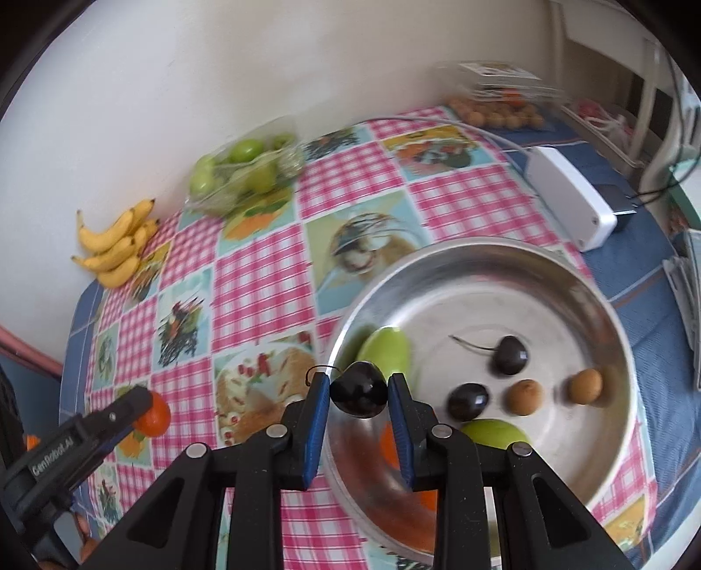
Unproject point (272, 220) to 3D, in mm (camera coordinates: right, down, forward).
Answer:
(-101, -107, 306)

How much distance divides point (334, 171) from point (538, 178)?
9.97 inches

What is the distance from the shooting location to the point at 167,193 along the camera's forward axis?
15.45 inches

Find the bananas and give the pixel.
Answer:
(116, 246)

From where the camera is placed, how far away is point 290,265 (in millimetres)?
271

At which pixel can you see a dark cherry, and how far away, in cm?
[359,395], 11.7 cm

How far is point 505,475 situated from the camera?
0.06m

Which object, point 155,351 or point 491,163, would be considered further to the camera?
point 155,351

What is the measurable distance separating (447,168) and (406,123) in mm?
142

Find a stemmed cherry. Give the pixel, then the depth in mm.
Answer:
(510,355), 161 mm

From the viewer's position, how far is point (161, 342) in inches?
11.32

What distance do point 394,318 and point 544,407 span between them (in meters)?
0.14

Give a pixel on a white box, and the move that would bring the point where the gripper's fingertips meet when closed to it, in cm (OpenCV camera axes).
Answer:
[569,197], offset (20.3, -14.2, 5.1)

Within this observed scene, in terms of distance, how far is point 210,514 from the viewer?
5.1cm

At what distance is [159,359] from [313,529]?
27.3 cm

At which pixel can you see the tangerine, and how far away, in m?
(154,417), 0.138 m

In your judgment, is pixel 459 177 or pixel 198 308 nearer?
pixel 459 177

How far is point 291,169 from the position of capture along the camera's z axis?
0.32 meters

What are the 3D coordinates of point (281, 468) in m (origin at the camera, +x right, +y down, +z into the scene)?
(-0.022, 0.047, 0.068)

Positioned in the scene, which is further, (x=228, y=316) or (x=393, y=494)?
(x=228, y=316)

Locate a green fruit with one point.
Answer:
(387, 355)

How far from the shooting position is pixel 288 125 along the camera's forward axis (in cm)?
34.0

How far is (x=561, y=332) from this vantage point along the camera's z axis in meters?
0.17
